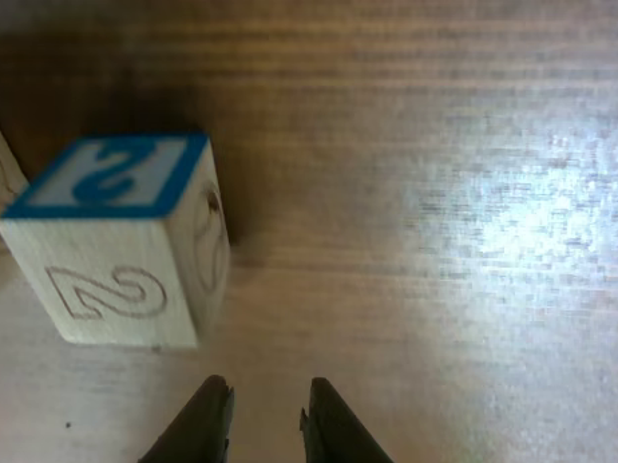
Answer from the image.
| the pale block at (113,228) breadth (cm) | 4.0 |
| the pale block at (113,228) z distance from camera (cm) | 6.5 |
